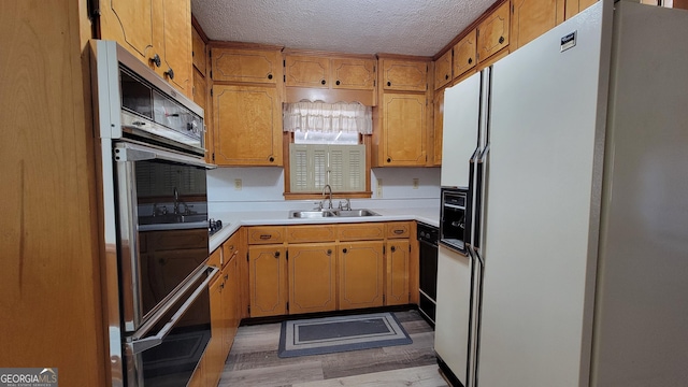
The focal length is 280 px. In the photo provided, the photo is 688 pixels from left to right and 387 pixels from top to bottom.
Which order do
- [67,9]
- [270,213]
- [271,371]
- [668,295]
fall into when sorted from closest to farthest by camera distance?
[67,9] < [668,295] < [271,371] < [270,213]

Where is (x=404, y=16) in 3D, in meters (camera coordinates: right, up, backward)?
(0.45, 1.30, -2.07)

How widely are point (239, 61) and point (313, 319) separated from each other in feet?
7.68

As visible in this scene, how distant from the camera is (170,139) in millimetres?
893

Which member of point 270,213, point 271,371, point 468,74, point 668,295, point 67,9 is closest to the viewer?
point 67,9

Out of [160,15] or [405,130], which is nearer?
[160,15]

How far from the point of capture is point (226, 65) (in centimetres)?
247

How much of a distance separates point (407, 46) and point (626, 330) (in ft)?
8.00

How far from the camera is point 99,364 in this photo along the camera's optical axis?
0.67m

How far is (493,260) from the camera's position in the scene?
1.29m

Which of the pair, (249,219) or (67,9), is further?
(249,219)

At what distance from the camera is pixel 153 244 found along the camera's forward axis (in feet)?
2.55

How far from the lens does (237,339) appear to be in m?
2.16

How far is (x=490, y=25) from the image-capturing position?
2010mm

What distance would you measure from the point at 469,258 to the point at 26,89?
5.51 ft

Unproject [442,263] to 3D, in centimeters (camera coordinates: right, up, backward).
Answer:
(61, -43, -174)

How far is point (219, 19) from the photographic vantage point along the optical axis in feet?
6.88

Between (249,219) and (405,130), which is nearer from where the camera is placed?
(249,219)

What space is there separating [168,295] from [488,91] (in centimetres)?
152

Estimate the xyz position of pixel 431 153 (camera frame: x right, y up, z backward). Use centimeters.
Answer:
(89, 41, -288)

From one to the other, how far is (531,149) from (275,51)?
2252mm

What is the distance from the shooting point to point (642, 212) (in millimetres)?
923

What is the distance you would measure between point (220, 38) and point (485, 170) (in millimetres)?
2326
